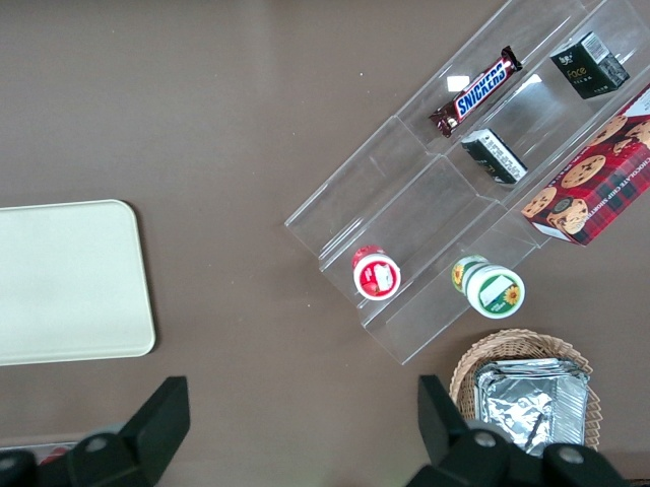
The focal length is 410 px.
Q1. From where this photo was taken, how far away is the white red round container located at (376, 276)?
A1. 42.5 centimeters

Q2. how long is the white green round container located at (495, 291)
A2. 8.1 centimeters

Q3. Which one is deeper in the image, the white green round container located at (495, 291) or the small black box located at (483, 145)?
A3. the small black box

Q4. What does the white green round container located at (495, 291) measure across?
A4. 4.8 centimeters

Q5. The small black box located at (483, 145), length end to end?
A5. 7.8 centimeters

